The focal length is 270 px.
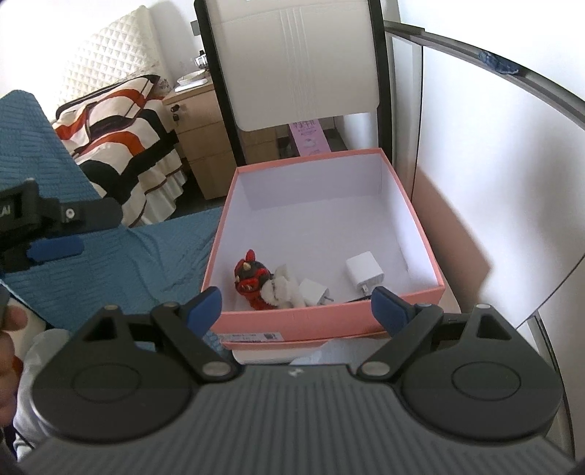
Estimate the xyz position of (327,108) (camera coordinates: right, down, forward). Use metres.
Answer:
(0.057, -0.239, 0.488)

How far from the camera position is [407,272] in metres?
0.42

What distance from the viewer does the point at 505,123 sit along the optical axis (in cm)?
21.0

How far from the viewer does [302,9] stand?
359mm

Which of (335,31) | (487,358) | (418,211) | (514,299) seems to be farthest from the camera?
(418,211)

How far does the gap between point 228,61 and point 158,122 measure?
73.9 cm

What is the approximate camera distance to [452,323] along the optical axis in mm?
78

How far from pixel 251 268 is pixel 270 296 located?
0.05 m

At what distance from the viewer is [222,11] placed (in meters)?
0.35

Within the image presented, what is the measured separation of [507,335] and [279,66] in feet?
1.67

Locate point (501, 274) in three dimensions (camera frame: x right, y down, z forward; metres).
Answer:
(0.259, 0.056, 0.273)

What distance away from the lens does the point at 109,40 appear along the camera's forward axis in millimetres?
851

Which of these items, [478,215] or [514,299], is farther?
[478,215]

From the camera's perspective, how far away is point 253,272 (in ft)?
1.24

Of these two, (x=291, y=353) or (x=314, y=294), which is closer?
(x=291, y=353)

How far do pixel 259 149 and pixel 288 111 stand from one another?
656 mm

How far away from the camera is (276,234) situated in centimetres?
53.4

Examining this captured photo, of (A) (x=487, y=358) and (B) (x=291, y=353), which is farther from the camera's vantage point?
(B) (x=291, y=353)

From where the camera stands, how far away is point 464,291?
37.3 cm

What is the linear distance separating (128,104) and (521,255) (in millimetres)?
1280

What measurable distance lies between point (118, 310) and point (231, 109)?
1.598ft

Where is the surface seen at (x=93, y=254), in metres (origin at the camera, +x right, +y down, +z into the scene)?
(-0.496, 0.056, 0.518)

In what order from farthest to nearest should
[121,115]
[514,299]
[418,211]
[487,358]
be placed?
[121,115] > [418,211] > [514,299] > [487,358]
